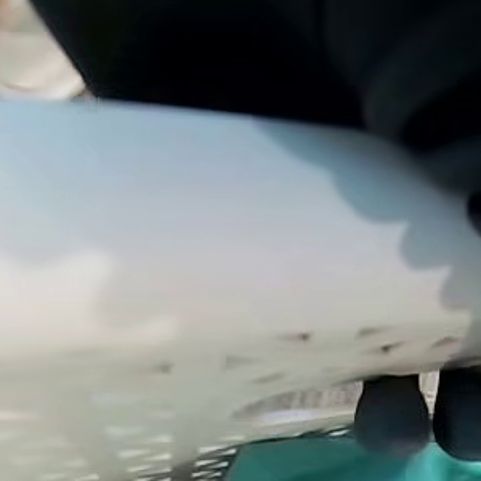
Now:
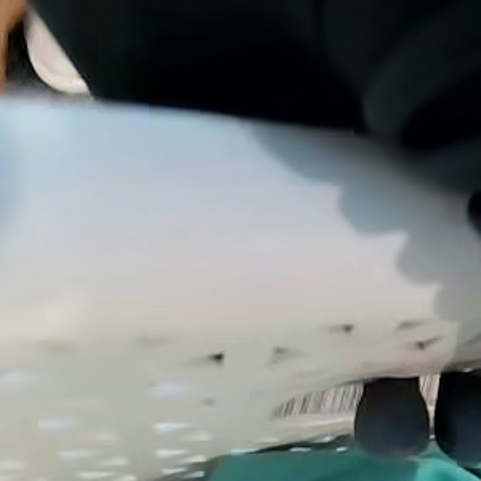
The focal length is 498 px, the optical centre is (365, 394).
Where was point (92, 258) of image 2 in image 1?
out of view
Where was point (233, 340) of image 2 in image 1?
moved
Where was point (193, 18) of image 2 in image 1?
on the gripper
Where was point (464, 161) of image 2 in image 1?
on the gripper
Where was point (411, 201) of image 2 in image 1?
moved
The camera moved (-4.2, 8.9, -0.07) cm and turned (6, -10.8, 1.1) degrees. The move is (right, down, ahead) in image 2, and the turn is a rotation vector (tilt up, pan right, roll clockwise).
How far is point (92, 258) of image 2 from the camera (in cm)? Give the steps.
In image 1: out of view, so can't triangulate
Depth ≈ 5.0 cm
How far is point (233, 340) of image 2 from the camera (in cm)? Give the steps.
In image 1: it moved, so can't triangulate
Depth ≈ 6.3 cm
